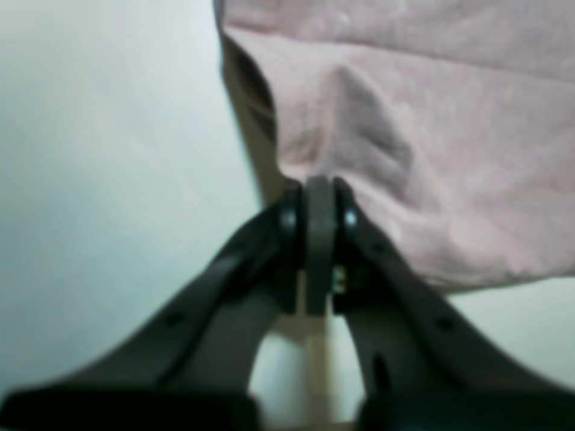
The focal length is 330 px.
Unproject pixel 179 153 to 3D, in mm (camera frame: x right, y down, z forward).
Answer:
(-34, -20, 106)

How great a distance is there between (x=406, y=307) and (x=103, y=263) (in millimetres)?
92

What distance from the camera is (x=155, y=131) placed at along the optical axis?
0.10m

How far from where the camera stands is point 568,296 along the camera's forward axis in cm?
13.6

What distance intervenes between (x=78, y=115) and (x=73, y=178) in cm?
1.9

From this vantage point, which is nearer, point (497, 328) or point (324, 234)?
point (324, 234)

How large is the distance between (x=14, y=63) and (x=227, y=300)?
9.3cm

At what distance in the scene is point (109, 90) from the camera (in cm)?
10.1

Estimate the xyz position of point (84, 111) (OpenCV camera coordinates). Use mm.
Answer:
(-60, -31, 101)

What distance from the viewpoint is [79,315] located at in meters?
0.11

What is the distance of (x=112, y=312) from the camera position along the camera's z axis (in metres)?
0.11

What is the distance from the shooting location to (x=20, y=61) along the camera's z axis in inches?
3.83

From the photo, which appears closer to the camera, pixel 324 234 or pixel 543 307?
pixel 324 234

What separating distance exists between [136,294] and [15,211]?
42 mm

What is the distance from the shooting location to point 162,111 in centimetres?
10.4

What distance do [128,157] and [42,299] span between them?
0.05 meters

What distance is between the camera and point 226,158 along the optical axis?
108 millimetres

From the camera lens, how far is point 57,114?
0.10m

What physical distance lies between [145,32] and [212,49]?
0.02m

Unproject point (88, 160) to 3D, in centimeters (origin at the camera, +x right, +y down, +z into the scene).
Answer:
(-6.0, -1.7, 10.2)
